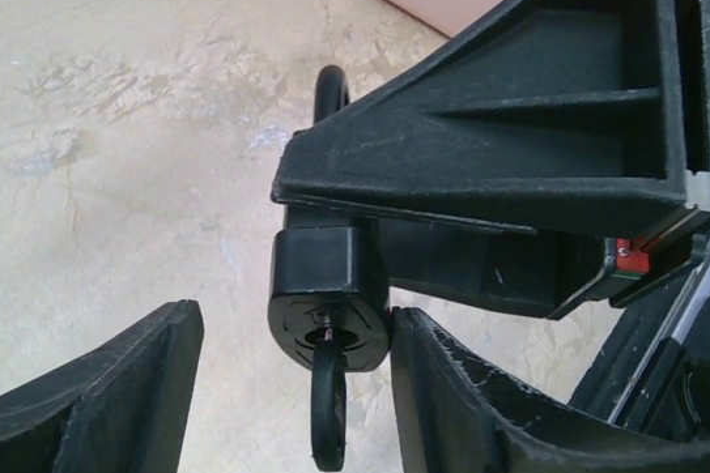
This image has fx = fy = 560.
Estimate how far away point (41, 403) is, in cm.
8.0
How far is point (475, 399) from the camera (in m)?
0.084
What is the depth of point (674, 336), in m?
0.444
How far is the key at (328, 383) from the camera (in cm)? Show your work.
True size: about 3.2 cm
Edge pixels: (328, 328), (328, 471)
Size in the image = 471 - 328 = 143 px
Distance from the camera = focal length * true size / size in the image = 560 * 3.2 / 143 = 12.5 cm
